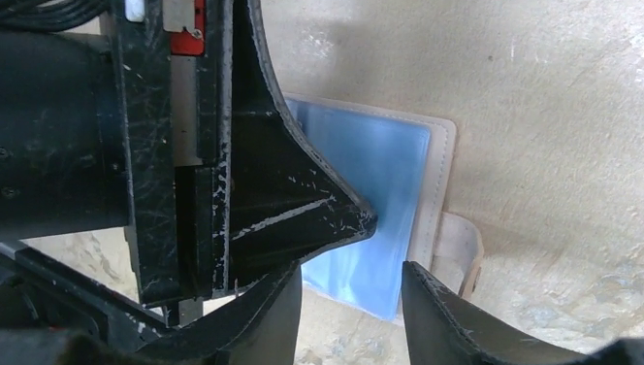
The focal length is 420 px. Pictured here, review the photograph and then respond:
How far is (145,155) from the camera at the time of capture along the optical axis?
10.5cm

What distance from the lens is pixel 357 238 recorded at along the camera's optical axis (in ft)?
0.61

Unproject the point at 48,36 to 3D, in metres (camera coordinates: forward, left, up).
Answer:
(0.112, 0.068, 0.037)

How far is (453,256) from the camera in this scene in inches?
7.40

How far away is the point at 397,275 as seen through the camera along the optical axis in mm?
202

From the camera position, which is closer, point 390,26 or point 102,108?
point 102,108

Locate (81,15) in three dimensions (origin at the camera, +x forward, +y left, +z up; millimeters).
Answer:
(113, 61, 42)

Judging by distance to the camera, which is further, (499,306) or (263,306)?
(499,306)

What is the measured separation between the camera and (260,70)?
121 mm

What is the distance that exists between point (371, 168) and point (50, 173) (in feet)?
0.42

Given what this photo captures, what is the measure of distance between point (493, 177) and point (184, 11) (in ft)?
0.43

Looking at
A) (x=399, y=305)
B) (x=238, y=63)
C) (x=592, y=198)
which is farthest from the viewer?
(x=399, y=305)

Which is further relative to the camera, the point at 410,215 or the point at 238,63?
the point at 410,215

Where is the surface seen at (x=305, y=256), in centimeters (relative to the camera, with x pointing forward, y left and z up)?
(16.8, 0.6, -3.0)

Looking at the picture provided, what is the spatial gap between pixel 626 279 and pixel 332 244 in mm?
117

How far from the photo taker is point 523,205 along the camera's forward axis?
0.17 meters

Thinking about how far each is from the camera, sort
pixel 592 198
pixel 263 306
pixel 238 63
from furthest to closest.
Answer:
pixel 592 198 > pixel 238 63 > pixel 263 306

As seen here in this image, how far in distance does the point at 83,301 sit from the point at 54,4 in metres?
0.31

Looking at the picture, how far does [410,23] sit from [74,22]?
122 mm

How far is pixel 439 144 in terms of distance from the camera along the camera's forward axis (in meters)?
0.18

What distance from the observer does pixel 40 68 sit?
10.5cm

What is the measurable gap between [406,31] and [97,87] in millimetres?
122

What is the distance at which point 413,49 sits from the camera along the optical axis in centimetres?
17.9
